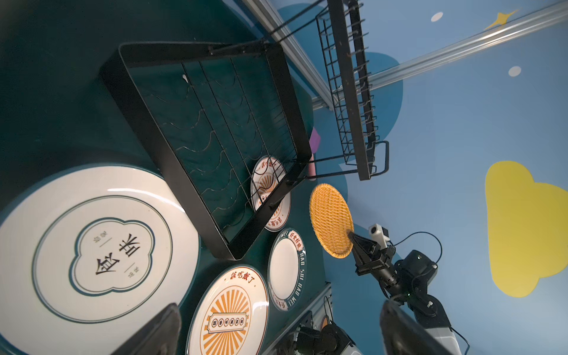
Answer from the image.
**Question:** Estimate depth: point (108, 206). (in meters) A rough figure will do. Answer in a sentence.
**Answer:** The z-distance from the camera to point (108, 206) is 0.23 m.

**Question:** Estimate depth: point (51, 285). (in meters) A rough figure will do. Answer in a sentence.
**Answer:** The z-distance from the camera to point (51, 285) is 0.19 m.

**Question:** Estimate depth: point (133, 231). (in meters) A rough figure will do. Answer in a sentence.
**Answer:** The z-distance from the camera to point (133, 231) is 0.25 m.

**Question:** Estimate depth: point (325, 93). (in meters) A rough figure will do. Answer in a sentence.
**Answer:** The z-distance from the camera to point (325, 93) is 0.73 m.

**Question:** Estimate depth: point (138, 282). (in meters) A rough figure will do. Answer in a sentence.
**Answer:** The z-distance from the camera to point (138, 282) is 0.25 m.

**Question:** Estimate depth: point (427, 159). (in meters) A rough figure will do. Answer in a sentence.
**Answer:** The z-distance from the camera to point (427, 159) is 0.67 m.

